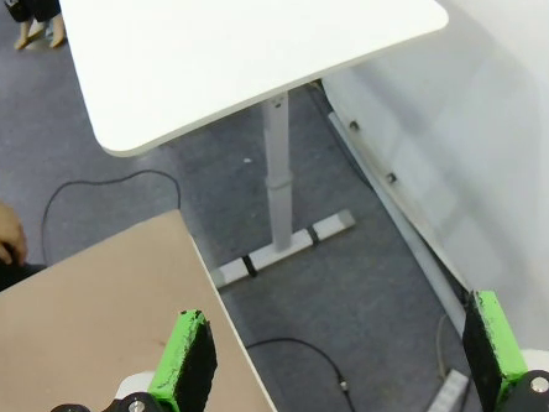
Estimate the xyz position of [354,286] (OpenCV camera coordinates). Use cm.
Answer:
(25.9, 26.3, 143.7)

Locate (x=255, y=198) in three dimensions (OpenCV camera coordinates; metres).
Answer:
(-0.069, -0.026, 1.601)

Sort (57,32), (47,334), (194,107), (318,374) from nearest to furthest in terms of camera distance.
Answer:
1. (47,334)
2. (194,107)
3. (318,374)
4. (57,32)

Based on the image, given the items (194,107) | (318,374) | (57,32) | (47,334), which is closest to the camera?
(47,334)

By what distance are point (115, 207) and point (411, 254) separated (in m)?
1.06

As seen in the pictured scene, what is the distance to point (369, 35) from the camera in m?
0.64

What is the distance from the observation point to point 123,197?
1.60 metres

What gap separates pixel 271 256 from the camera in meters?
1.48

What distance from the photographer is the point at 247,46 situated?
2.042ft

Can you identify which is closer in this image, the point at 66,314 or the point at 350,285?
the point at 66,314

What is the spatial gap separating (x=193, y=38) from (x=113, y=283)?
381 millimetres

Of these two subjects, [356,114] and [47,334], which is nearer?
[47,334]

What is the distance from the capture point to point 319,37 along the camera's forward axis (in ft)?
2.08

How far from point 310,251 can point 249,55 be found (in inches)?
38.41

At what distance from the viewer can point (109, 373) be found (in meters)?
0.39

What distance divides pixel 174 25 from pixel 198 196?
3.253ft

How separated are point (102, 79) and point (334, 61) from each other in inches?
12.97

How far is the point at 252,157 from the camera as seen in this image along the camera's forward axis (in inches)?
66.51

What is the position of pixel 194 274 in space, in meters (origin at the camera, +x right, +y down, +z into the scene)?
(-0.080, 0.068, 0.444)

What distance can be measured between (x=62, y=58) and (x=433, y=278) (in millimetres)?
2002

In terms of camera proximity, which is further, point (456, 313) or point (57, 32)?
point (57, 32)

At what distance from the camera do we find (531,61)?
0.67 metres

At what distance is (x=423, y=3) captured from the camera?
27.18 inches
